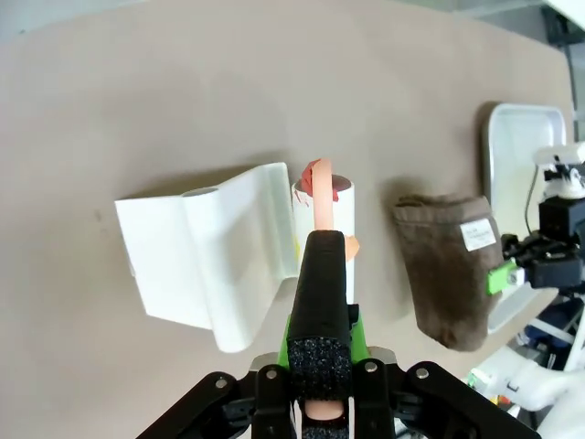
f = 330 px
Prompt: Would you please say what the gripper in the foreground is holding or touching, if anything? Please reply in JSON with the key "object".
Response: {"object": "a peach-coloured strip-like item"}

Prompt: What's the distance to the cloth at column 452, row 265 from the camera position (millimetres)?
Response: 298

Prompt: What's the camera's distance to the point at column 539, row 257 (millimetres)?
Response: 281

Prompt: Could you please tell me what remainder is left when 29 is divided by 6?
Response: The remainder is 5.

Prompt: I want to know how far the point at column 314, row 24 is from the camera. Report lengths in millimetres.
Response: 267

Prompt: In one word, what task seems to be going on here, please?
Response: Grasping

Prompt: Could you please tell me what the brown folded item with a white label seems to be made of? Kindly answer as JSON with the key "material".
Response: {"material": "fabric"}

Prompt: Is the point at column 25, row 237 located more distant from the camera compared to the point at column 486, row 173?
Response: no

